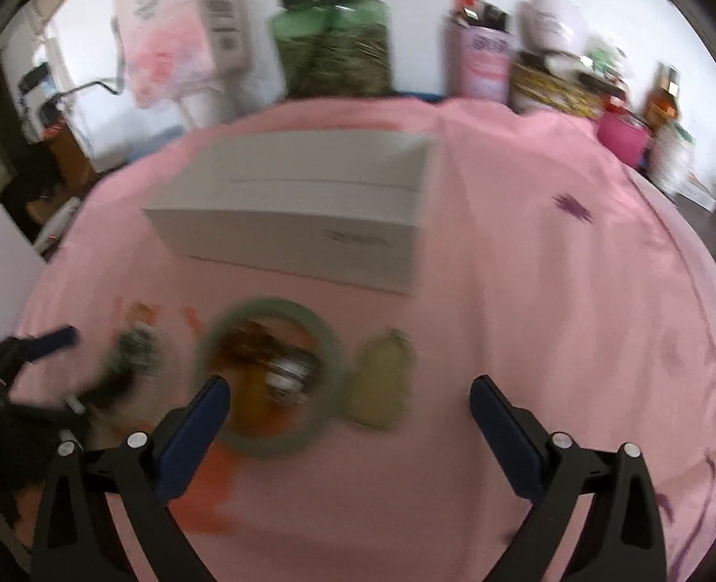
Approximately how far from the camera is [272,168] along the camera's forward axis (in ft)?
0.631

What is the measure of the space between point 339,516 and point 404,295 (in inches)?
4.24

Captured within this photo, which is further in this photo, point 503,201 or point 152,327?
point 503,201

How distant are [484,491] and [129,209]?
400 millimetres

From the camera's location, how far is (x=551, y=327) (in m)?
0.125

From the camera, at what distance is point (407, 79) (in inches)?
11.37

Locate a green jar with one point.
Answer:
(333,38)

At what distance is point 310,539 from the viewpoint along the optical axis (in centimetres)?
8.3

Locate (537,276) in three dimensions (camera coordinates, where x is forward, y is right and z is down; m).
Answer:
(0.144, 0.102, -0.008)

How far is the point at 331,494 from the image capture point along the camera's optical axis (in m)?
0.095

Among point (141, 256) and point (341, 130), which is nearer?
point (341, 130)

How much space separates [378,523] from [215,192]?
0.249m

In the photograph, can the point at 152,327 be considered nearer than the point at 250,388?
No

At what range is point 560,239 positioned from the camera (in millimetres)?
158

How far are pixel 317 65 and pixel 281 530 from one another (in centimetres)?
33.7

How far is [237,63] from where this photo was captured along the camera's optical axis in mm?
241

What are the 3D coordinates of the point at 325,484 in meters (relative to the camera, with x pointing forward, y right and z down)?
(0.098, -0.012, 0.077)

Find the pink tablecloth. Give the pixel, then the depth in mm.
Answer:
(566, 319), 126 mm

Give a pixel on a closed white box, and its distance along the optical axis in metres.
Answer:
(304, 214), 0.124 metres

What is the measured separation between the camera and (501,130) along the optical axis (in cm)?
23.4

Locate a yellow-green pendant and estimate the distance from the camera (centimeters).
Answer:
[381, 385], 12.1 centimeters
